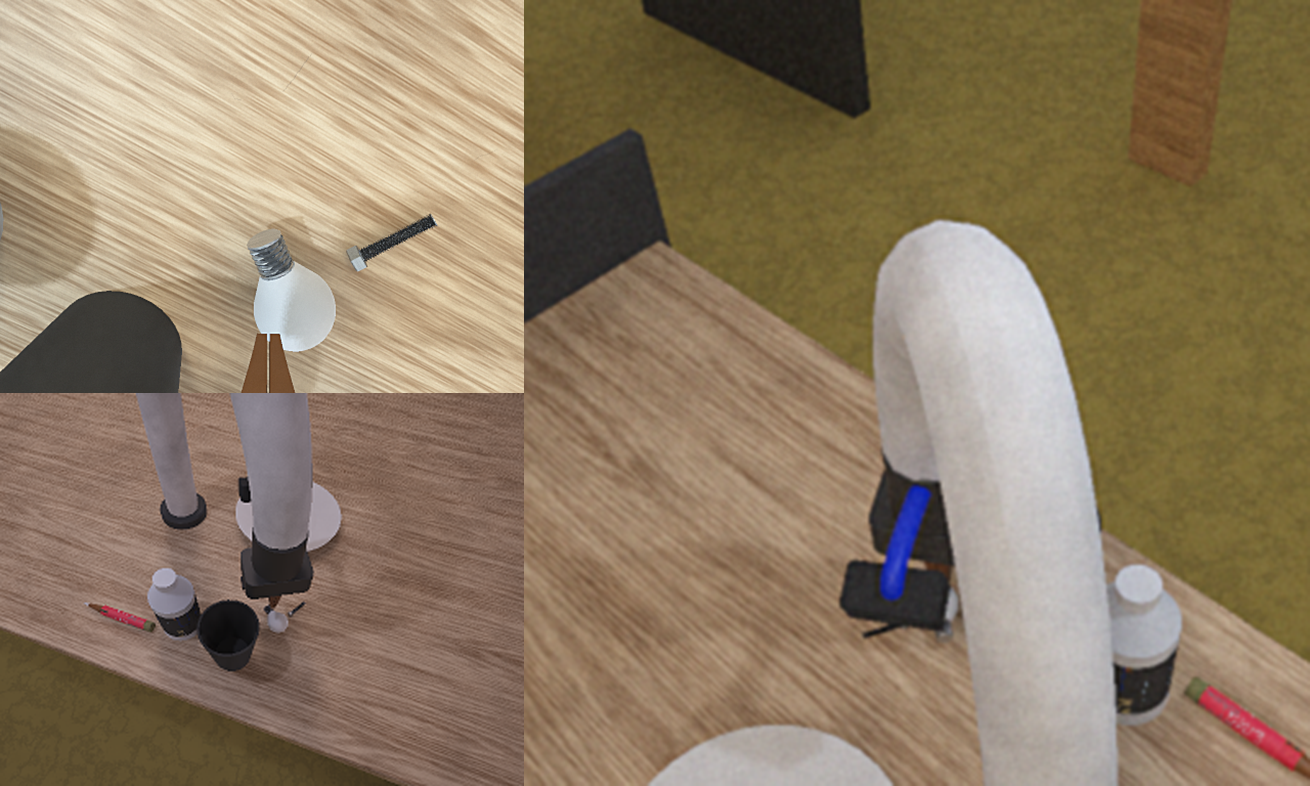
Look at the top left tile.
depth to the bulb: 172 mm
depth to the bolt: 185 mm
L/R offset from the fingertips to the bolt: 46 mm to the right
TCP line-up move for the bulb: 7 mm to the right / 2 mm up
